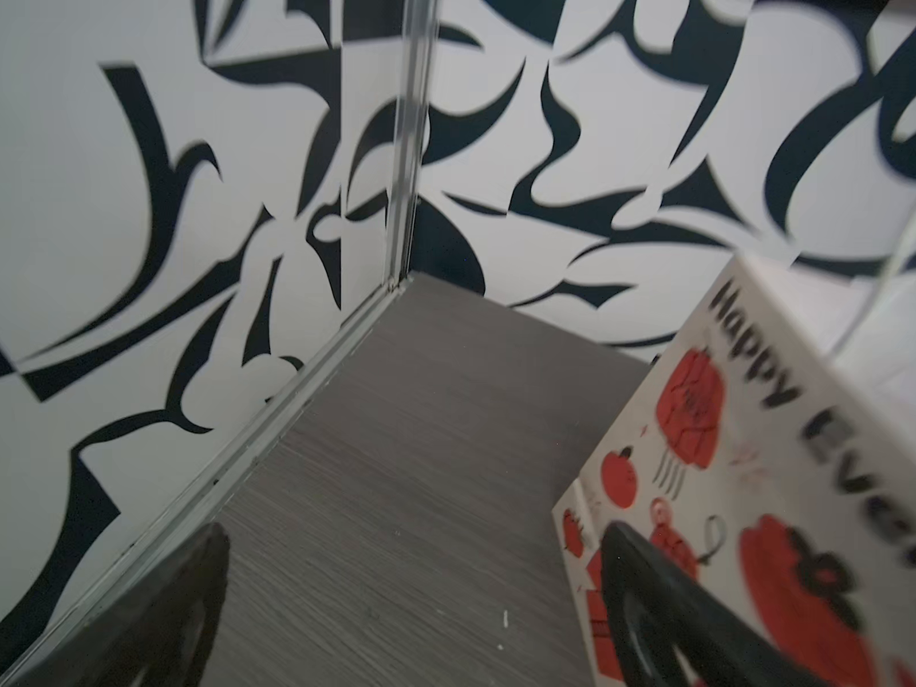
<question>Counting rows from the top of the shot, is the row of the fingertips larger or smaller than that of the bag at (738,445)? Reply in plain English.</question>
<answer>The row number is larger for the fingertips.</answer>
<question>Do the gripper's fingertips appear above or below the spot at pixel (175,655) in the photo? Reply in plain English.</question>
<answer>The gripper's fingertips appear above the spot at pixel (175,655) in the photo.</answer>
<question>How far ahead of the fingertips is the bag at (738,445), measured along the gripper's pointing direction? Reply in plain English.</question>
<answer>The gripper's remaining advance to be level with the bag at (738,445) is 7.6 centimeters.</answer>
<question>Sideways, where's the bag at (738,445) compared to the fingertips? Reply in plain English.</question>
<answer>To line the gripper up with the bag at (738,445), it needs to move 15.8 centimeters to the right.</answer>
